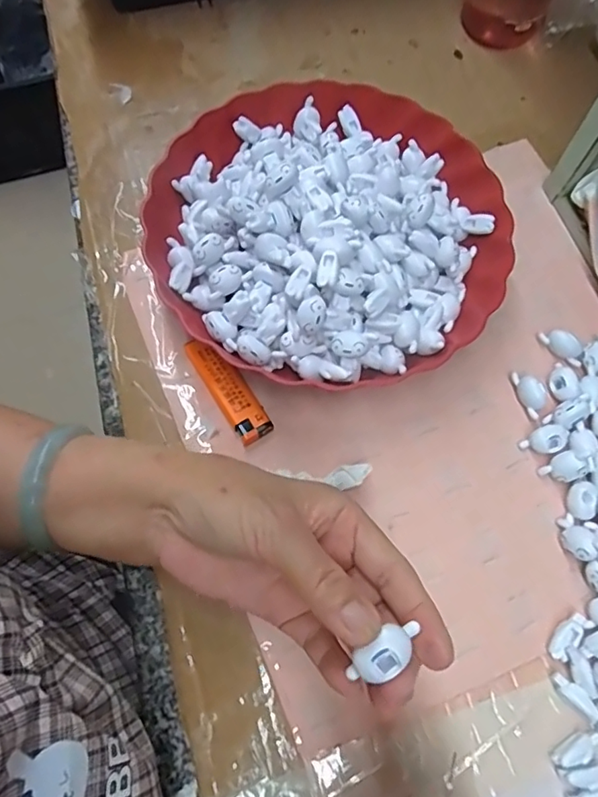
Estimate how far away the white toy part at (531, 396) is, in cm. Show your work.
Endpoints: (511, 374), (539, 418)
Actual size ≈ 3.6 cm
Size in the image = √((539 - 511)² + (418 - 374)²) = 52 px
Focal length ≈ 540 px
Distance from the camera = focal length · actual size / size in the image = 540 · 3.6 / 52 = 37.4 cm
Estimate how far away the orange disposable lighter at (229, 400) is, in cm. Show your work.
Endpoints: (196, 340), (261, 438)
Actual size ≈ 7.9 cm
Size in the image = √((261 - 196)² + (438 - 340)²) = 118 px
Distance from the camera = focal length · actual size / size in the image = 540 · 7.9 / 118 = 36.2 cm
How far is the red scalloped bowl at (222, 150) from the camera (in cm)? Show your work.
Endpoints: (141, 221), (515, 223)
Actual size ≈ 26.4 cm
Size in the image = √((515 - 141)² + (223 - 221)²) = 374 px
Distance from the camera = focal length · actual size / size in the image = 540 · 26.4 / 374 = 38.1 cm
